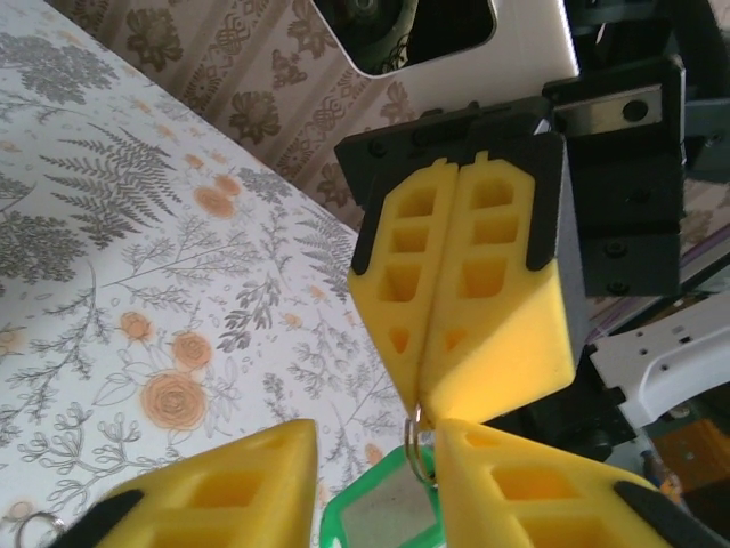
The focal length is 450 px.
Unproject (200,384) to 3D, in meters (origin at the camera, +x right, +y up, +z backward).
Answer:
(-0.110, -0.072, -0.290)

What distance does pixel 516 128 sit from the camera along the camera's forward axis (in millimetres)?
113

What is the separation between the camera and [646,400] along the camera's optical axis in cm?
34.2

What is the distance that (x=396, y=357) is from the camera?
94mm

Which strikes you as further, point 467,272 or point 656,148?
point 656,148

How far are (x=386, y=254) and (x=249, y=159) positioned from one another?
0.459 meters

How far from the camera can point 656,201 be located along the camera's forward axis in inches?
4.92

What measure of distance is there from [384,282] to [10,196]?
0.300 meters

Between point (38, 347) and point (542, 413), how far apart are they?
1.195 ft

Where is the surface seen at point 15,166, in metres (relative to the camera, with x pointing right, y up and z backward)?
(-0.243, 0.075, -0.303)

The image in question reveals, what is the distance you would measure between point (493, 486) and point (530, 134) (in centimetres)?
8.4

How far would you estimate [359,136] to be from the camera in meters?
0.148

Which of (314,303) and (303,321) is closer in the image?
(303,321)

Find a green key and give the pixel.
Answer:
[383, 520]

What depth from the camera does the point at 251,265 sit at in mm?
403

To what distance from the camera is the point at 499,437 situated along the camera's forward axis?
78 millimetres

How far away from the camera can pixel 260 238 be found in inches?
17.34

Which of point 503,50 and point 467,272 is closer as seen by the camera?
point 467,272
